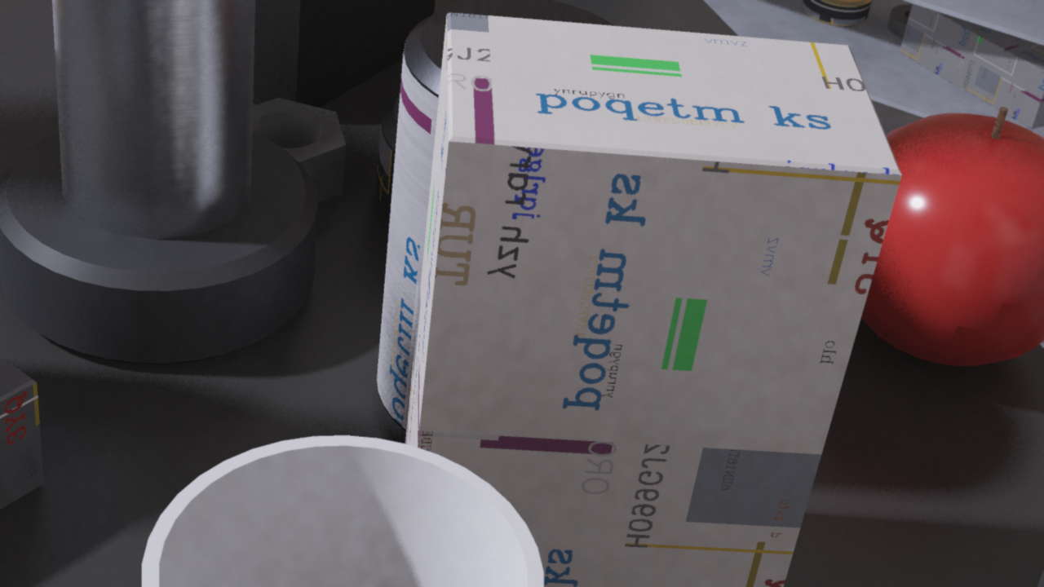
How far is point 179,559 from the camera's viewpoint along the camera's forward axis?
32.7 centimetres

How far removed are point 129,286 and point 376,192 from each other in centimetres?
13.3

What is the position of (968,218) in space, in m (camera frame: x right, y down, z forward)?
(0.135, -0.023, 0.519)

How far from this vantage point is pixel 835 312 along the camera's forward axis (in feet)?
1.268

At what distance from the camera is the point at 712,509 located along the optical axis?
0.421m

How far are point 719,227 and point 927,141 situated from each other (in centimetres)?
18.9

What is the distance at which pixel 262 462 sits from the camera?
1.112ft

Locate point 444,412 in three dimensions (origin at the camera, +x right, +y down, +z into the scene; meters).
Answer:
(-0.018, 0.028, 0.399)

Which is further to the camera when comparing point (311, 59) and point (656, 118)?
point (311, 59)

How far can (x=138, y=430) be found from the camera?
498 mm

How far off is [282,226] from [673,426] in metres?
0.173

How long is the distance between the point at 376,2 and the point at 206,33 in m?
0.184

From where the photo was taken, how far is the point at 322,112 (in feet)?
2.014

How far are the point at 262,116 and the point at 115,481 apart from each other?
0.568ft

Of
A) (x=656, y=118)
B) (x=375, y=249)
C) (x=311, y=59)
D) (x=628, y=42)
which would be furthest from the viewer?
(x=311, y=59)

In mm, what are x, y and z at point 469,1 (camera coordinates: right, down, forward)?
(-14, -81, 473)

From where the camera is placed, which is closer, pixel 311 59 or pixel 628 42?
pixel 628 42

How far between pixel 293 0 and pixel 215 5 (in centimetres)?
14.0

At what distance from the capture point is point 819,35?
6.951ft

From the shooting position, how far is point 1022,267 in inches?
20.45

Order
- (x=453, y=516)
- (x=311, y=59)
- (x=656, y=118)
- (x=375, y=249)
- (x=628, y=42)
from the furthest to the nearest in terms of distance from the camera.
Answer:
1. (x=311, y=59)
2. (x=375, y=249)
3. (x=628, y=42)
4. (x=656, y=118)
5. (x=453, y=516)

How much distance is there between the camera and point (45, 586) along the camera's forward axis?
0.446m
